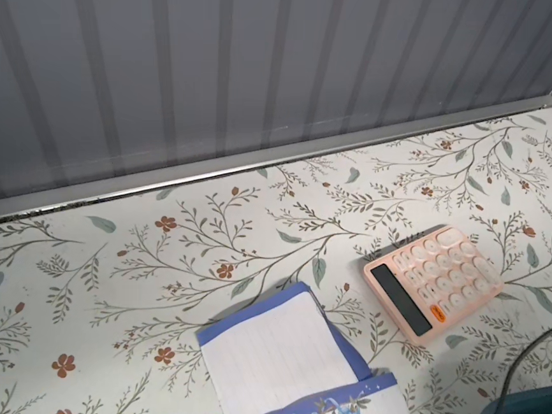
<question>I'd like to know the width of the pinkish calculator at (430, 279). In inches, please. Return JSON.</question>
<answer>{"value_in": 3.5}</answer>
<question>Along the viewing direction, how far away is the pinkish calculator at (430, 279)? In inches, please. Return JSON.</question>
<answer>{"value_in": 16.7}</answer>
